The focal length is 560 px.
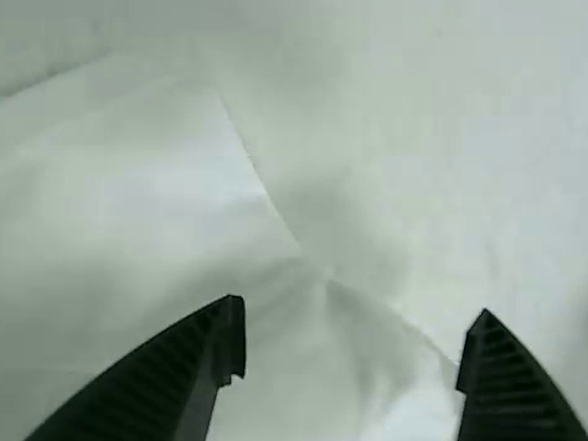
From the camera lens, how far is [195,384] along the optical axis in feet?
0.336

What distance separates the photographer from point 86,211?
18.4 centimetres

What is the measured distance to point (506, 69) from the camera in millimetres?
186

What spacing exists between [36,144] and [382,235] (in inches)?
4.65

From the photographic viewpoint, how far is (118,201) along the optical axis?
0.605 ft

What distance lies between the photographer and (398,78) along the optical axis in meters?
0.184

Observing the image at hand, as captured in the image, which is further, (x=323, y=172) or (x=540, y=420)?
(x=323, y=172)

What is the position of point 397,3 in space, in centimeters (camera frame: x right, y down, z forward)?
(3.3, -6.9, 18.1)

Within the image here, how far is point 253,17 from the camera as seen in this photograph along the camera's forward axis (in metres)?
0.180

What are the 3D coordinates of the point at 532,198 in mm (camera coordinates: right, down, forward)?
(80, -7, 192)

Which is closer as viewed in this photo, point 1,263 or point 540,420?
point 540,420

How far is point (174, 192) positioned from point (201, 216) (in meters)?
0.012

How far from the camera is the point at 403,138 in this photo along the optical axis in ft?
0.615

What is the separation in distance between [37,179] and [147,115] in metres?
0.041

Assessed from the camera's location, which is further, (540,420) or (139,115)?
(139,115)

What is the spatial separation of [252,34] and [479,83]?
7.5cm

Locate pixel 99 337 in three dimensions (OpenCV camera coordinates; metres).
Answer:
(-0.067, 0.040, 0.190)

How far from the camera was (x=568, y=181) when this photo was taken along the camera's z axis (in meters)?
0.192

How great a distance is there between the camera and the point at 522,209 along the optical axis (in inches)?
7.59

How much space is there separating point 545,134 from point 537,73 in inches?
0.78

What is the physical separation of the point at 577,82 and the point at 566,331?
0.085m
